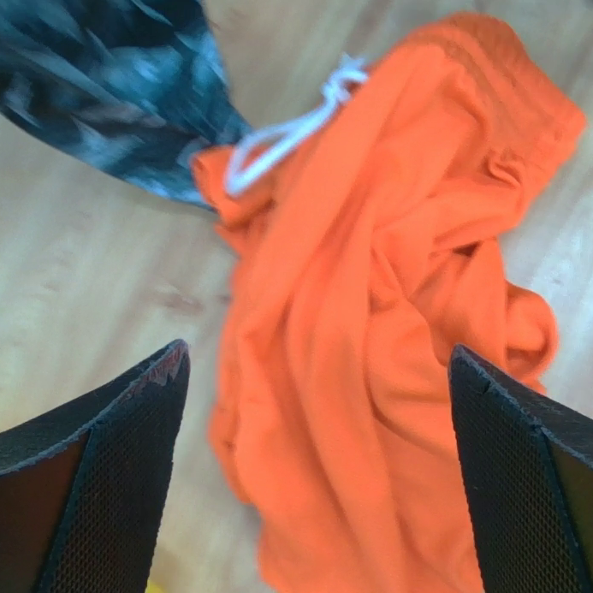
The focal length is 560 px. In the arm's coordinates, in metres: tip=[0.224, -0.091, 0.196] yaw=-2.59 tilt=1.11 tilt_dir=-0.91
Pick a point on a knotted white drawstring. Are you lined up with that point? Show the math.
Knotted white drawstring: at (293, 130)
Where the gripper would land if it went straight down: (374, 386)
Error right in the image ≈ -0.049 m
Error up in the image ≈ 0.150 m
Image right, in the arm's axes = (cos(yaw), sin(yaw)) = (cos(-2.59), sin(-2.59)) = (-0.852, -0.524)
Image up, in the arm's axes = (-sin(yaw), cos(yaw)) = (0.524, -0.852)
Move = error right * image right + error up * image up = -0.049 * (-0.852, -0.524) + 0.150 * (0.524, -0.852) = (0.120, -0.102) m
New position = tip + move = (0.224, -0.091) + (0.120, -0.102) = (0.344, -0.193) m
Length of the move = sqrt(0.120^2 + (-0.102)^2) = 0.157 m
Lined up (within 0.02 m)? 0.157 >= 0.02, so no
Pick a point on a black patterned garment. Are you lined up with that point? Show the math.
Black patterned garment: at (129, 111)
Where the gripper would land if it went straight down: (374, 386)
Error right in the image ≈ -0.129 m
Error up in the image ≈ 0.146 m
Image right, in the arm's axes = (cos(yaw), sin(yaw)) = (cos(-2.59), sin(-2.59)) = (-0.852, -0.524)
Image up, in the arm's axes = (-sin(yaw), cos(yaw)) = (0.524, -0.852)
Move = error right * image right + error up * image up = -0.129 * (-0.852, -0.524) + 0.146 * (0.524, -0.852) = (0.186, -0.057) m
New position = tip + move = (0.224, -0.091) + (0.186, -0.057) = (0.410, -0.148) m
Length of the move = sqrt(0.186^2 + (-0.057)^2) = 0.195 m
Lined up (within 0.02 m)? 0.195 >= 0.02, so no
